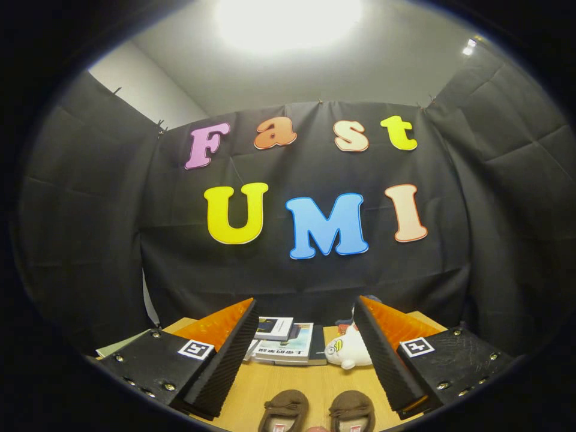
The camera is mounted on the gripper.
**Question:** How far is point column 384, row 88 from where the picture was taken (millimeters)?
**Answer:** 1540 mm.

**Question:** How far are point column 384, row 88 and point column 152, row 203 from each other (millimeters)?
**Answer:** 2457 mm.

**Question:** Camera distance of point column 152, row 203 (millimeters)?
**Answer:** 949 mm.

